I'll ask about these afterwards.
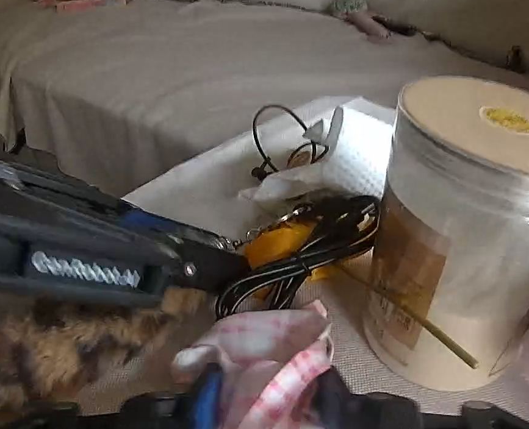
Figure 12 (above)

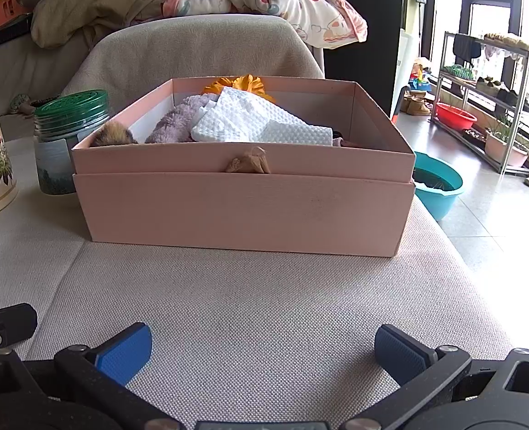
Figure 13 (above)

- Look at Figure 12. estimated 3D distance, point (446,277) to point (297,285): 8cm
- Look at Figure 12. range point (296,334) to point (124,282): 5cm
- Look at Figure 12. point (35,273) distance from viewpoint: 10cm
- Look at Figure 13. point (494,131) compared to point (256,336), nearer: Point (256,336)
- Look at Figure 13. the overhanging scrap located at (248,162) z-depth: 18cm
